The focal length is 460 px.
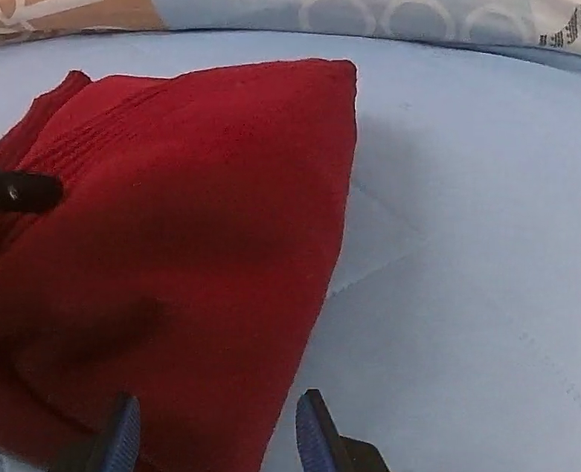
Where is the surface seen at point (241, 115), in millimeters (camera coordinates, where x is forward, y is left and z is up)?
(190, 20, 51)

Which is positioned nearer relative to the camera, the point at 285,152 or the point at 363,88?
the point at 285,152

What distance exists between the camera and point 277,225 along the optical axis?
0.160 metres

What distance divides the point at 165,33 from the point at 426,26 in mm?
343

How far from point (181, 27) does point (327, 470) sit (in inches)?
24.10

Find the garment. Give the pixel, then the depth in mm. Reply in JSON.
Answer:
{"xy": [167, 230], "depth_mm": 151}

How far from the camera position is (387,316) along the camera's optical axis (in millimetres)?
213

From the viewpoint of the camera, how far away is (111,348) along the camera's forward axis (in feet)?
0.444

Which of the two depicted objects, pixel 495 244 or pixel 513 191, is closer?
pixel 495 244

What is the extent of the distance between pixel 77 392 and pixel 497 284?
20.7cm

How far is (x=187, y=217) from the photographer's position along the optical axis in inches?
6.03

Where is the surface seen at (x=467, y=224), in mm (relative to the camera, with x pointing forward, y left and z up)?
(266, -108, 9)

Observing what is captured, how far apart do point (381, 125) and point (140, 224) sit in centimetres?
25.2

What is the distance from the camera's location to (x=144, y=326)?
0.137 metres

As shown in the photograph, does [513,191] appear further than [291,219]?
Yes

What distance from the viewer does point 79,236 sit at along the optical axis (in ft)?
0.489

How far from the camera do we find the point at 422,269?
0.237m

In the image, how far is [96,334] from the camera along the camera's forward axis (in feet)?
0.445
